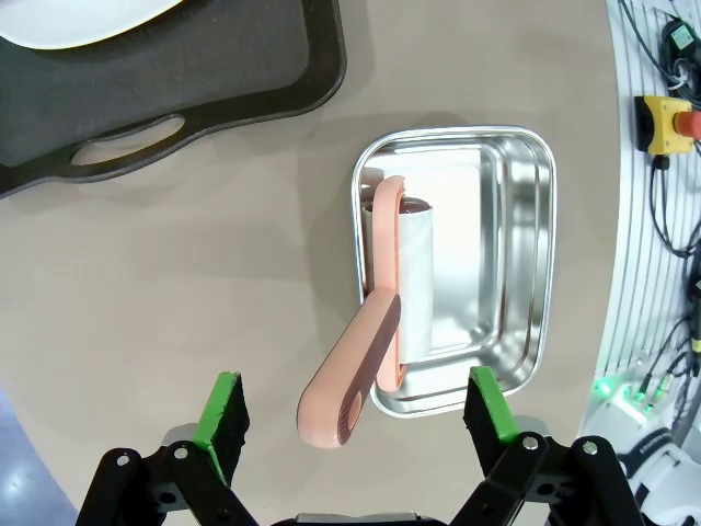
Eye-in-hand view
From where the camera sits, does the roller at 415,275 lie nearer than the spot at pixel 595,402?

Yes.

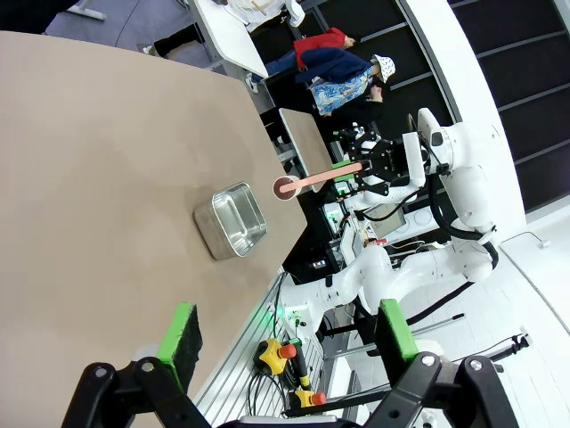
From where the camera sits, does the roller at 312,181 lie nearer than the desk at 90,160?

No.

